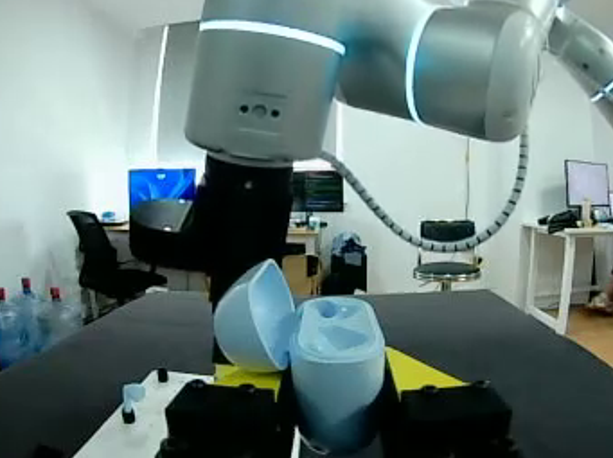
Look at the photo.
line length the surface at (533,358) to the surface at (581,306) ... 9 ft.
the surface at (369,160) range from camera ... 9 ft.
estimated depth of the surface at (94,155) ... 9 ft.
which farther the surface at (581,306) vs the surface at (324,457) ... The surface at (581,306).
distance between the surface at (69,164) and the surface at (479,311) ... 9 ft.
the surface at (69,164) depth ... 8 ft.
